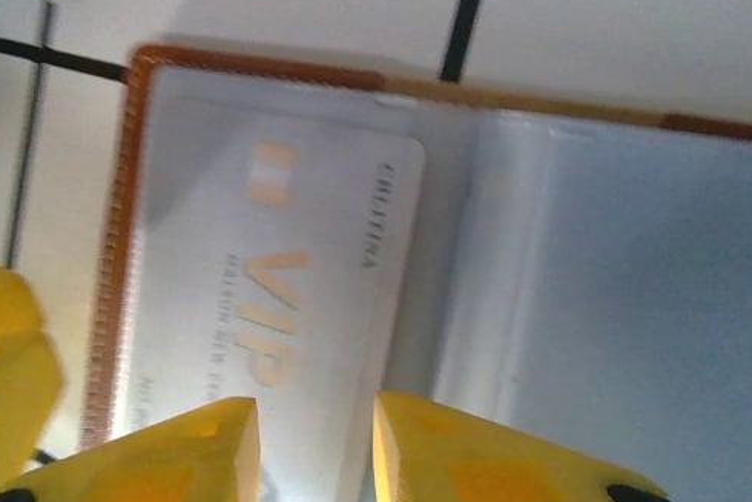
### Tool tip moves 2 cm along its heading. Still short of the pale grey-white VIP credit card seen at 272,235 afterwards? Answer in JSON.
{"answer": true}

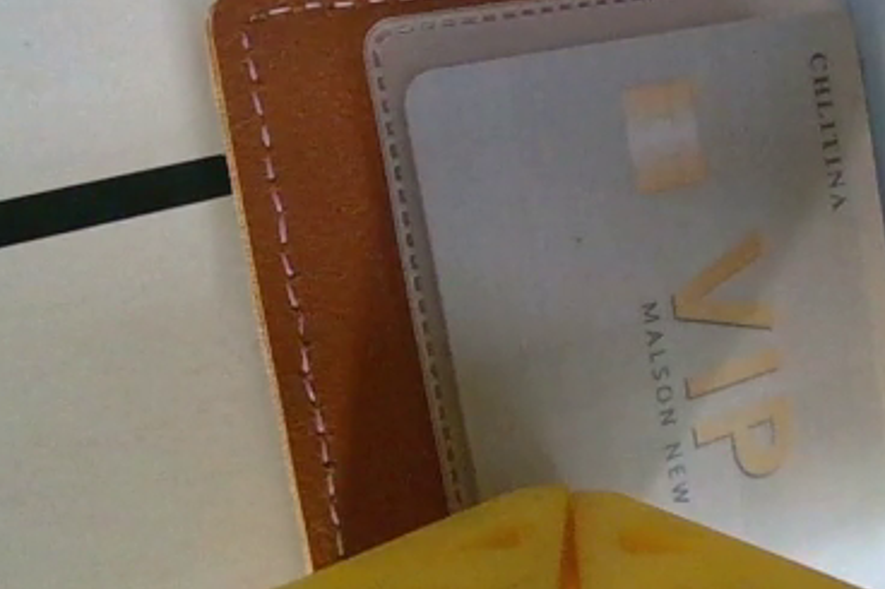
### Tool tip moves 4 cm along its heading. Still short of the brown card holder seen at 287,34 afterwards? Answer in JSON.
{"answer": false}

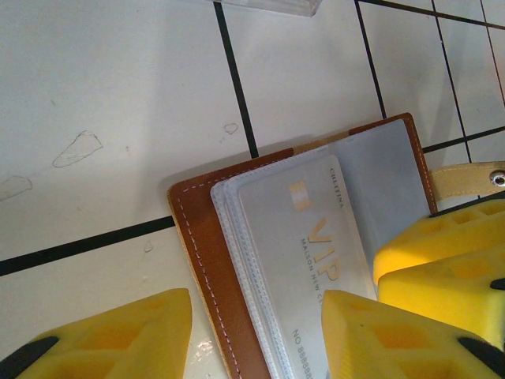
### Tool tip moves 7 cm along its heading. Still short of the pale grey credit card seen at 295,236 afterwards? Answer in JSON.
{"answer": false}

